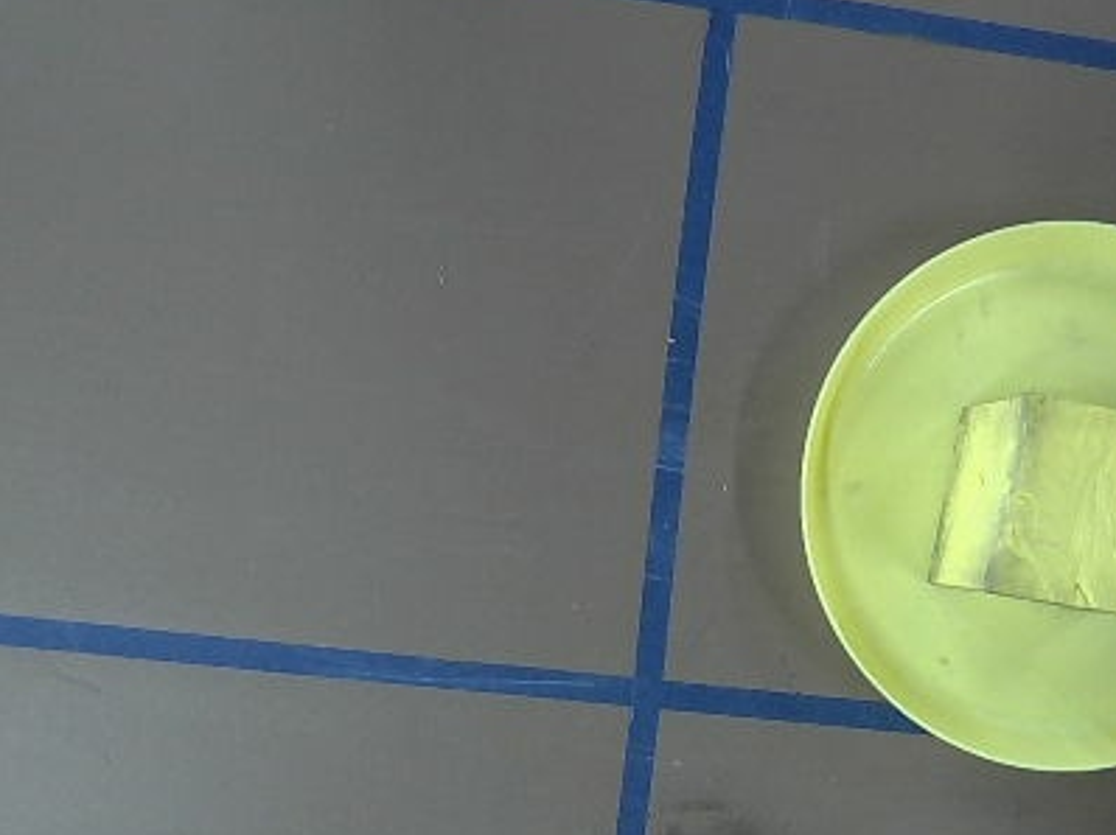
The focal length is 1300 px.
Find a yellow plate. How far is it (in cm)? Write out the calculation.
Location: (1089, 312)
Edge pixels: (1065, 222), (1065, 769)
Span in the image = 769 − 222 = 547 px
Actual span ≈ 18.4 cm
Distance = focal length × actual span ÷ span in the image = 1300 × 18.4 ÷ 547 = 43.7 cm
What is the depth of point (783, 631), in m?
0.443
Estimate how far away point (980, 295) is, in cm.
44.5
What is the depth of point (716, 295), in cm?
43.9
